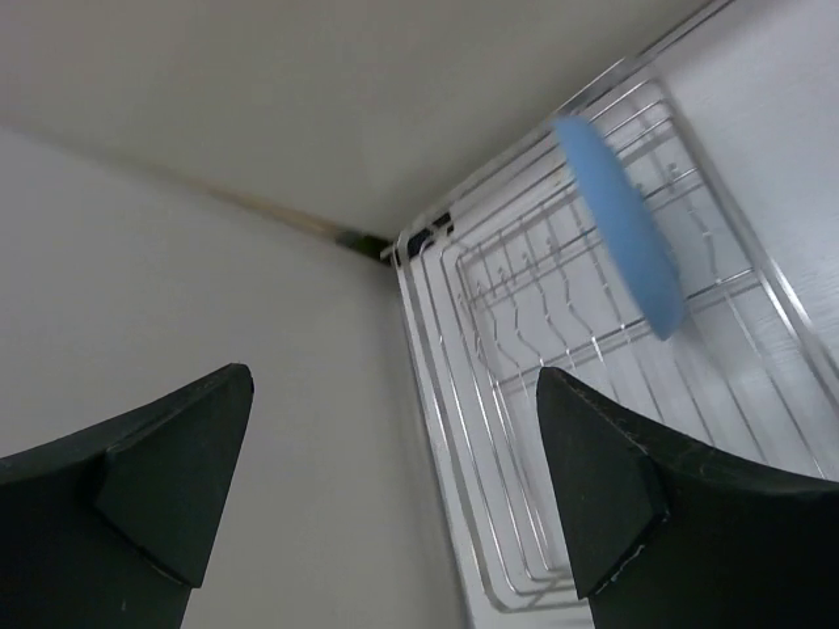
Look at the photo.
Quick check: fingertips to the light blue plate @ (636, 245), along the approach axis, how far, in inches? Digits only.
6.6
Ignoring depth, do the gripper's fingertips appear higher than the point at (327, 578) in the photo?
yes
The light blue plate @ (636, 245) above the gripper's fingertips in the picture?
yes
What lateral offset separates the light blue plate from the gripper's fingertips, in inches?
right: 6.0
